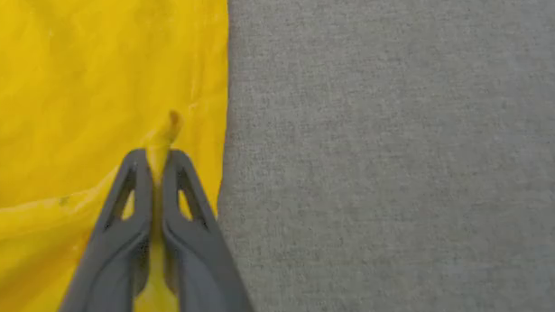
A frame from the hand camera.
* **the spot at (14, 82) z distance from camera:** 8 inches
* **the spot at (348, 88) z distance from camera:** 8 inches
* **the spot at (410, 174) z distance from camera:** 8 inches
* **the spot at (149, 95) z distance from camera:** 8 inches
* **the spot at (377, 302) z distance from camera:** 7 inches
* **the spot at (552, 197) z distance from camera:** 8 inches
